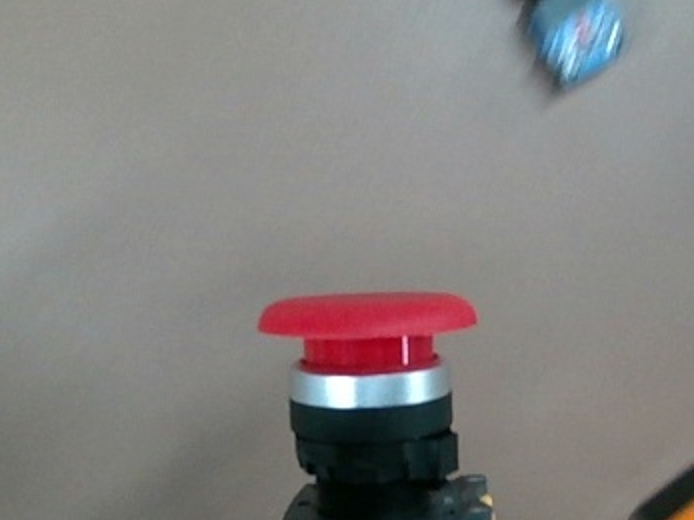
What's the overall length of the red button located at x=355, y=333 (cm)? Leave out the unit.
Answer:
3.5
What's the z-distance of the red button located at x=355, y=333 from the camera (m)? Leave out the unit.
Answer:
0.140
